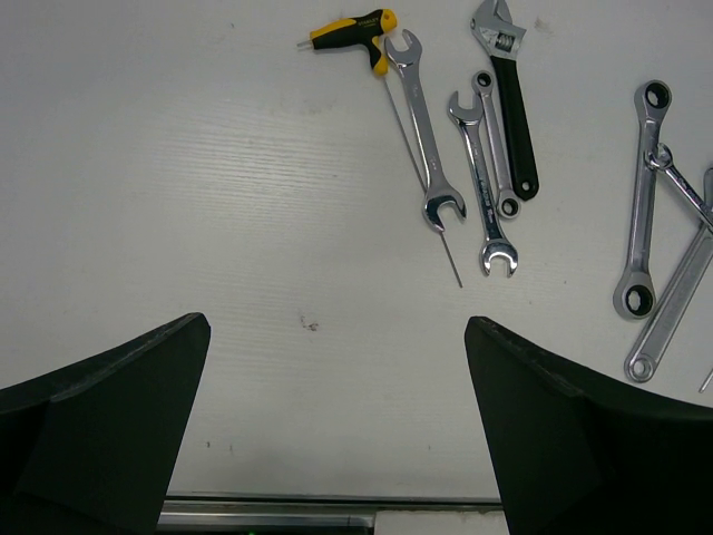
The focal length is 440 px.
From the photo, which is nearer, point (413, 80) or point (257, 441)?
point (257, 441)

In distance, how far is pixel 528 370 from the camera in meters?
0.099

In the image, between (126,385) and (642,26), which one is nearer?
(126,385)

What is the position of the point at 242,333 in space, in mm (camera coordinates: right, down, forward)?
(-90, 48, 355)

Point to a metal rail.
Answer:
[267,515]

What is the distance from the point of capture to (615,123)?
0.411m

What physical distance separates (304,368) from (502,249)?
0.660ft

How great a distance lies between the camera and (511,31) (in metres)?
0.394

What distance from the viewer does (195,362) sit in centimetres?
13.9

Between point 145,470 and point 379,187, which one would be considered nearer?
point 145,470

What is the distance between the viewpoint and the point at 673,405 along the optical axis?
7.3 cm

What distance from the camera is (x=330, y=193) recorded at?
372mm

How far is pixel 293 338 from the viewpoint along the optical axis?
0.360 metres

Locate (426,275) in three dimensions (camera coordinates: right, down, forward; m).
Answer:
(0.064, 0.001, 0.378)

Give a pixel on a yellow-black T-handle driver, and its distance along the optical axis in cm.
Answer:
(354, 28), 36.7 cm

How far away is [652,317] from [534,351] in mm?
378

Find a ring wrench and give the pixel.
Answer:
(644,201)

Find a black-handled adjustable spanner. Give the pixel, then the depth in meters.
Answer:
(507,89), 0.391 meters

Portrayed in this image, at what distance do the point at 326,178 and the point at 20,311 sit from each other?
0.264 m

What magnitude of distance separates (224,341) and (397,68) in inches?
10.99

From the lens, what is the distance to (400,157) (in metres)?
0.382
